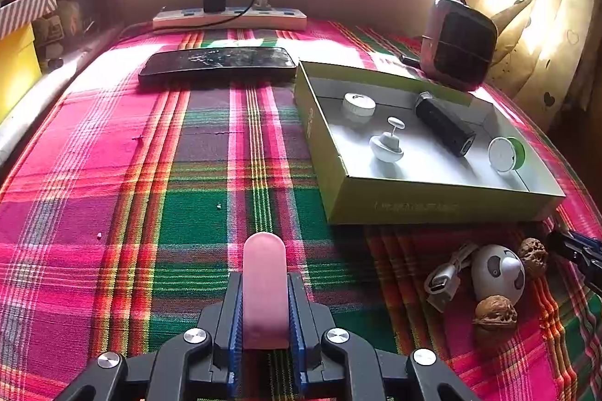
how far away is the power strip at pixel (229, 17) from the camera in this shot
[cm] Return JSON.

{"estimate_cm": 38.1}

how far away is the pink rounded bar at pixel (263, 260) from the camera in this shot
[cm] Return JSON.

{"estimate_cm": 10.8}

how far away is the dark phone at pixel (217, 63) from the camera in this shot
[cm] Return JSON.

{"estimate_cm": 25.8}

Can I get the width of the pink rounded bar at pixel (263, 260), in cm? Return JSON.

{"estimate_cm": 1.7}

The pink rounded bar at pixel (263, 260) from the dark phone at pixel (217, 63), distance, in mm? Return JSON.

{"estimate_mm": 229}

